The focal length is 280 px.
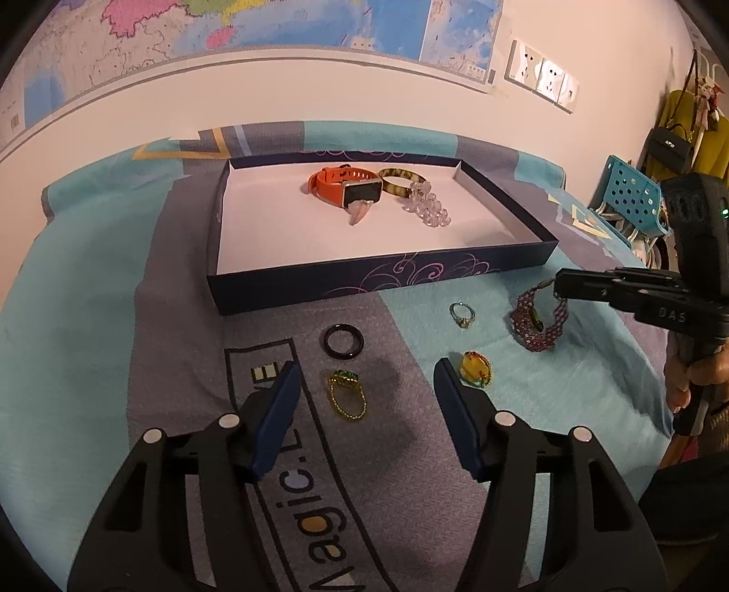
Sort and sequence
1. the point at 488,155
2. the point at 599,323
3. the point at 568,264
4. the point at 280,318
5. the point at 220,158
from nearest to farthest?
1. the point at 280,318
2. the point at 599,323
3. the point at 568,264
4. the point at 220,158
5. the point at 488,155

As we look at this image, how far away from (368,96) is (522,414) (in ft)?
1.354

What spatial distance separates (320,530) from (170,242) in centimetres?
22.4

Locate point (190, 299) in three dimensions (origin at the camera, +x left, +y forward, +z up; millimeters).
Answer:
(113, 155, -4)

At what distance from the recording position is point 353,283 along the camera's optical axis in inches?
6.78

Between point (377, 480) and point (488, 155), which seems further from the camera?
point (488, 155)

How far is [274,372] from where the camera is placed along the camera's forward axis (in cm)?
13.6

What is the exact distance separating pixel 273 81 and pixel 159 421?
1.244ft

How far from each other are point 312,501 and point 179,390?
0.087 meters

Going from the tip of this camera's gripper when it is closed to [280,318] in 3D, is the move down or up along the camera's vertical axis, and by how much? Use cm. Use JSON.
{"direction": "up", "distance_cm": 2.0}

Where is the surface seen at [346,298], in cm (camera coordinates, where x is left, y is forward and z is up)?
(1.3, 17.9, -0.3)

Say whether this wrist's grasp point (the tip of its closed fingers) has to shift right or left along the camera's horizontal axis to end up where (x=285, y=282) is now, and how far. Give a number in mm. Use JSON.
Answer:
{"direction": "left", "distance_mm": 45}

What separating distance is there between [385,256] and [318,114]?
29.1 centimetres

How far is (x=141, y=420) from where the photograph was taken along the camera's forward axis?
9.8 cm

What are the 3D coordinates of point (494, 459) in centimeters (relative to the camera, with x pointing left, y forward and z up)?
(-3.5, 6.1, -4.5)

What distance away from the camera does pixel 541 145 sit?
47.9 centimetres

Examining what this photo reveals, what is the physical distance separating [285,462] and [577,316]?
10.10 inches

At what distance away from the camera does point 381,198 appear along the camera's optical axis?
27.6 centimetres

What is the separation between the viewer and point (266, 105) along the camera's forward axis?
11.50 inches

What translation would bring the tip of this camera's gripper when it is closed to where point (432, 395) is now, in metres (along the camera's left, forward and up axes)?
(-0.036, 0.011, -0.020)

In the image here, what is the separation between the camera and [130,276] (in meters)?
0.157

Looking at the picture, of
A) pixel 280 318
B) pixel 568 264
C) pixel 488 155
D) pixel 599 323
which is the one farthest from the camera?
pixel 488 155

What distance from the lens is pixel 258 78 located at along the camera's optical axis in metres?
0.260

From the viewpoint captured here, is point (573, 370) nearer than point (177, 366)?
No

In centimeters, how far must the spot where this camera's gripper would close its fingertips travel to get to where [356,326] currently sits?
3.9

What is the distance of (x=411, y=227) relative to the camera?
24.7cm

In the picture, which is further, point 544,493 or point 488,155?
point 488,155
